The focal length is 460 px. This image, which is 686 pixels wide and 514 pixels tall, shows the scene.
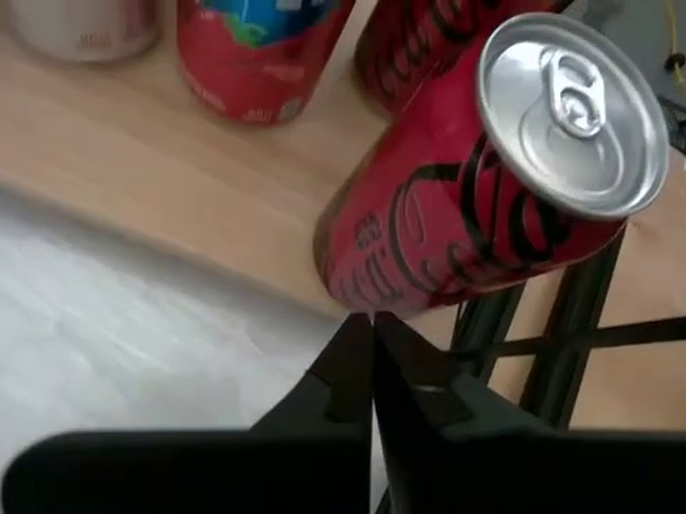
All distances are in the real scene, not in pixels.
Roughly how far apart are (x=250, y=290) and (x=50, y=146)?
11.2 cm

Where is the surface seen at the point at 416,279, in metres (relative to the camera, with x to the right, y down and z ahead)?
(0.023, 0.007, 0.147)

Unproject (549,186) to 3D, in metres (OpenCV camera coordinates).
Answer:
(0.045, -0.015, 0.103)

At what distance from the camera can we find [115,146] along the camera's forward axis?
0.20 metres

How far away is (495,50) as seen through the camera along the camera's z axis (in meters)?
0.11

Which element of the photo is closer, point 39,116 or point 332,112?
point 39,116

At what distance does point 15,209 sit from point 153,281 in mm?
73

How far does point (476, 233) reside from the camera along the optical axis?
116 mm

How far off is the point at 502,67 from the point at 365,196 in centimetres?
6.0

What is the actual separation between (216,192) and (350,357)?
0.15 m

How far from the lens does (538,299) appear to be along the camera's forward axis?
12.00 inches

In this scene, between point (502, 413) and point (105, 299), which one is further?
point (105, 299)

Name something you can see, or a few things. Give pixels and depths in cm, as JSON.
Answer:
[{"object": "red can", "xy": [475, 202], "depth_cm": 11.2}]

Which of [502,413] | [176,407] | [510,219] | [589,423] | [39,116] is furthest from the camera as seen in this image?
[589,423]

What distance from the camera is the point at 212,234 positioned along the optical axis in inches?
7.95

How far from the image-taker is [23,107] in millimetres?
188

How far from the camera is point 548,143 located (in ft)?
0.35

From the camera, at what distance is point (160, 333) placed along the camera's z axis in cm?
22.2
